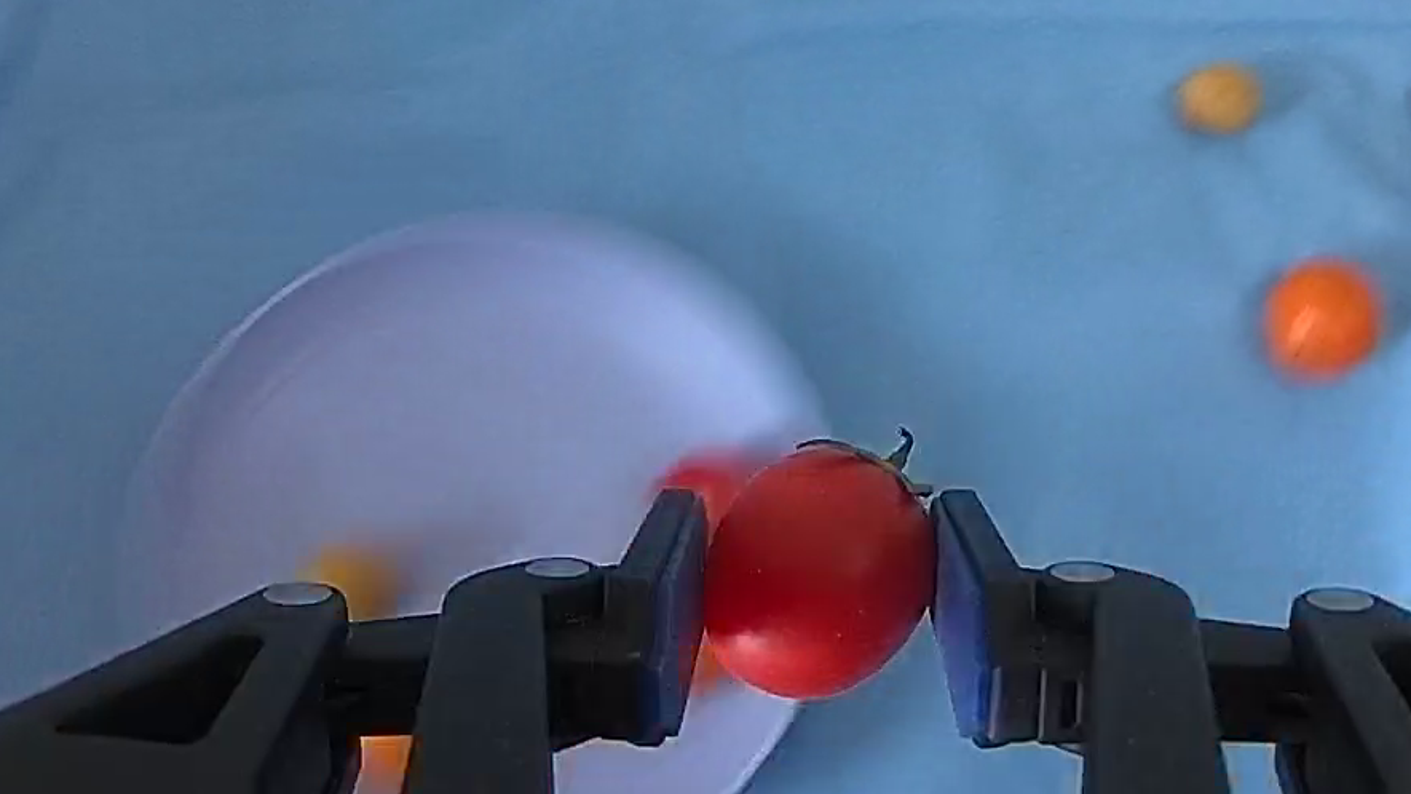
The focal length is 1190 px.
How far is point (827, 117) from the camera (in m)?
0.402
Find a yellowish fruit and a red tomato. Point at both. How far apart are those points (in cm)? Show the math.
Yellowish fruit: pixel (1225, 96), depth ~ 39.9 cm
Red tomato: pixel (826, 550), depth ~ 13.3 cm
Offset across the image ~ 16.3 cm
Depth offset = 39.9 - 13.3 = 26.6 cm
Total distance = sqrt(offset across the image**2 + depth offset**2) = sqrt(16.3**2 + 26.6**2) = 31.2 cm
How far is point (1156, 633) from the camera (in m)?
0.091
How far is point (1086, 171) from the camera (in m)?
0.397
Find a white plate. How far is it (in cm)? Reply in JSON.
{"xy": [471, 392], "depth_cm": 33.7}
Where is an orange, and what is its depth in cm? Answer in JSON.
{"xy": [1322, 312], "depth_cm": 34.8}
